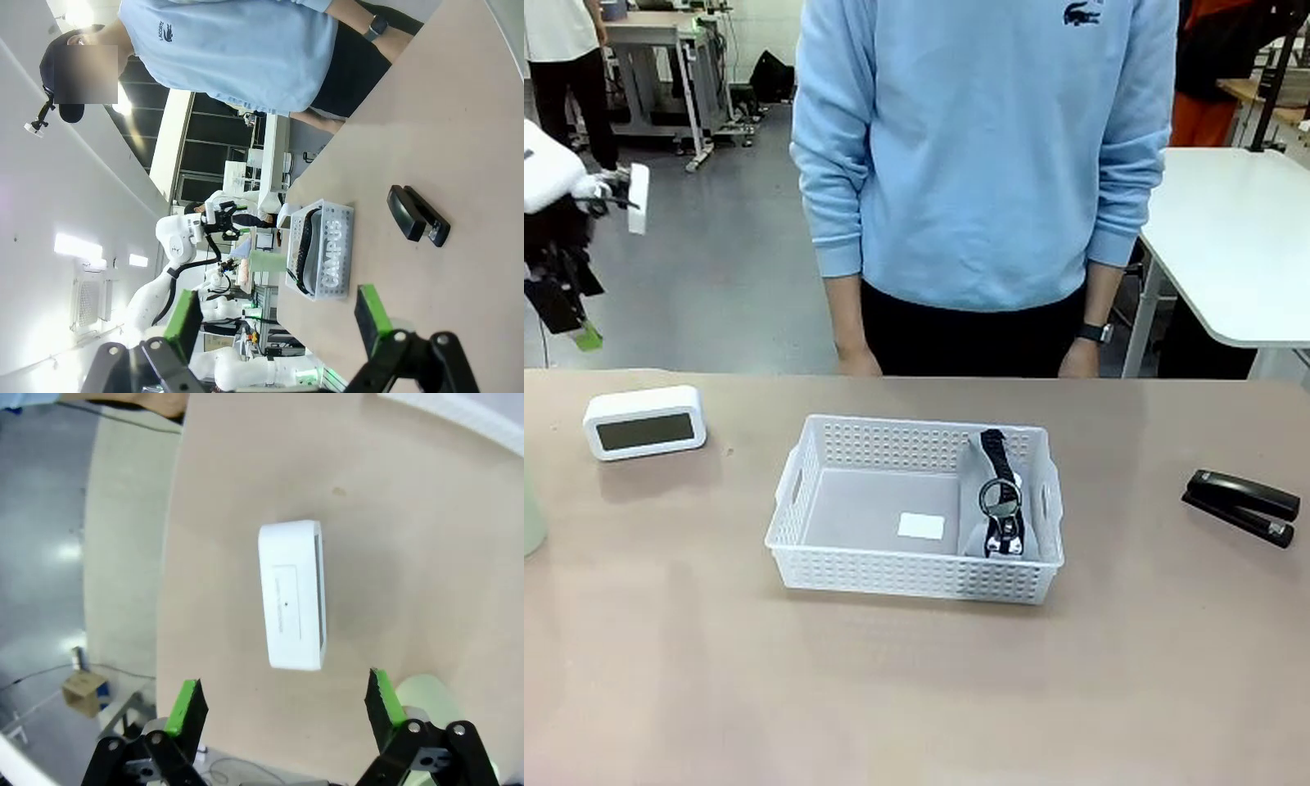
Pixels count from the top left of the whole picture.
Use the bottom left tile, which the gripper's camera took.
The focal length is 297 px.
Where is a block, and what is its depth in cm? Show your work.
Position in the image: (295, 593)
Endpoints: (289, 521), (295, 669)
Size in pixels = sqrt((295 - 289)^2 + (669 - 521)^2) = 148 px
True size: about 13.0 cm
Distance from the camera = focal length * true size / size in pixels = 297 * 13.0 / 148 = 26.1 cm
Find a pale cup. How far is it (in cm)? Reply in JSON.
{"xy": [422, 689], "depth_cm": 28.4}
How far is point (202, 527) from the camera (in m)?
0.327
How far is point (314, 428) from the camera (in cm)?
27.3
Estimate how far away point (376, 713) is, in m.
0.120
